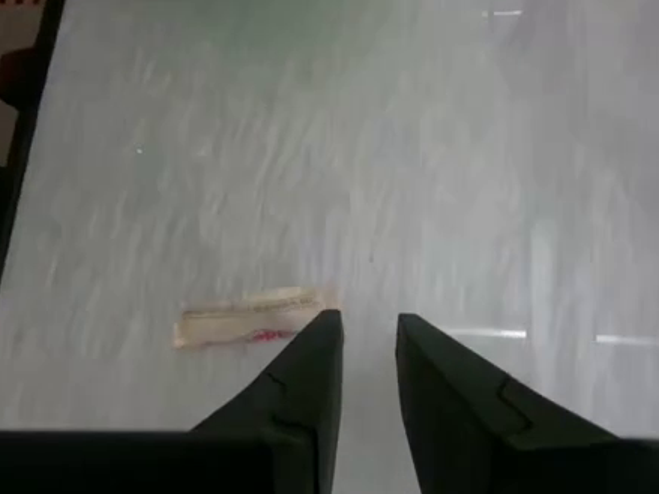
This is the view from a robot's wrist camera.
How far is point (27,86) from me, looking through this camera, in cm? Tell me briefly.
29.3 centimetres.

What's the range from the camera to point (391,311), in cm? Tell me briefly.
Depth: 22.6 centimetres.

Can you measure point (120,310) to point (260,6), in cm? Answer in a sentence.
It's about 18.5 centimetres.

